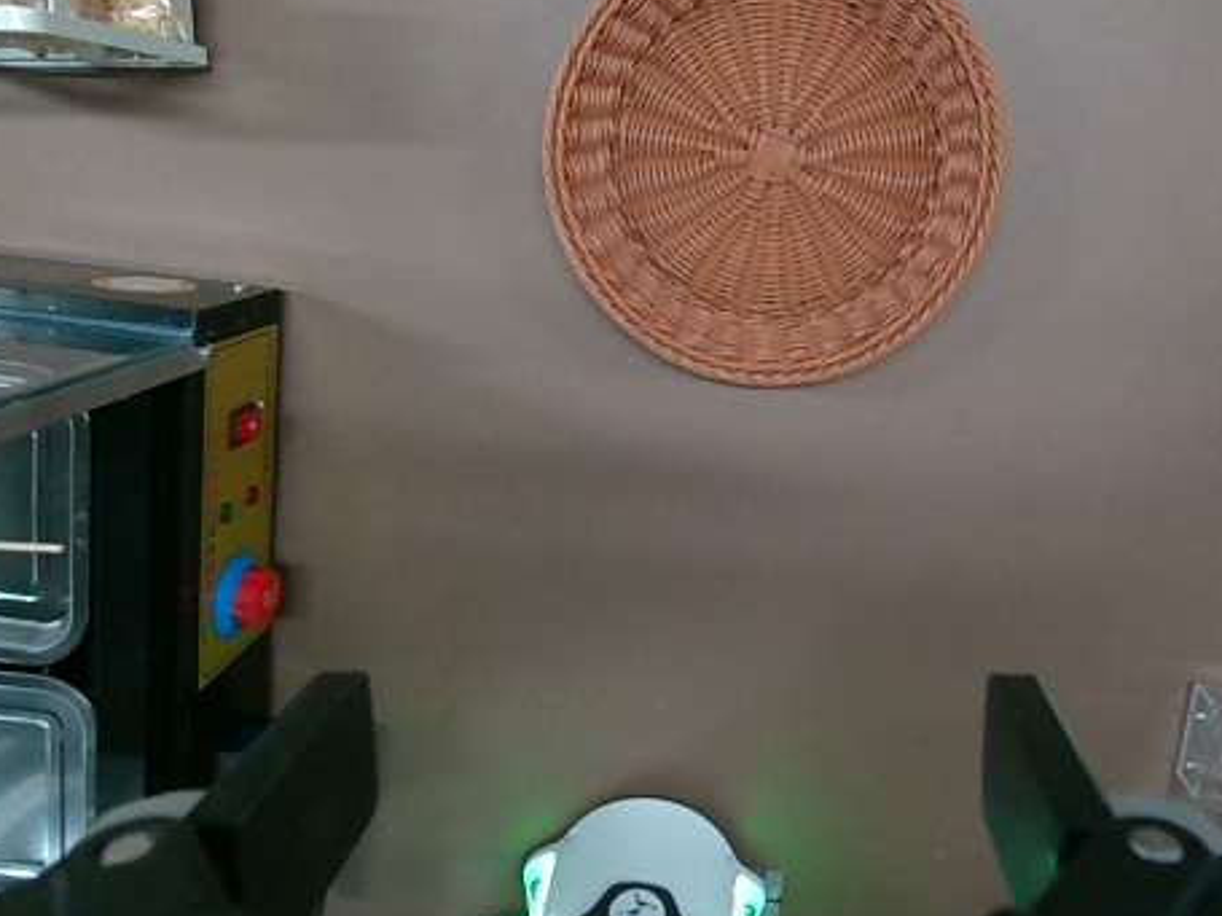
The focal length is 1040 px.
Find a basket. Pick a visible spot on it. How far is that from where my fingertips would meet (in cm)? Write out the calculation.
Where the fingertips would meet: at (687, 691), depth ≈ 16.3 cm
Basket: at (772, 154), depth ≈ 70.3 cm
Ahead = object depth − fingertip depth = 70.3 − 16.3 = 54.0 cm
Right of the fingertips ≈ 1.7 cm
Down from the fingertips ≈ -19.0 cm
Distance = √(ahead² + right² + down²) = √(54.0² + 1.7² + (-19.0)²) = 57.3 cm
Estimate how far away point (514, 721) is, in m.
0.796
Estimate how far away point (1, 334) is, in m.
0.608
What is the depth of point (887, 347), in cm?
68.4
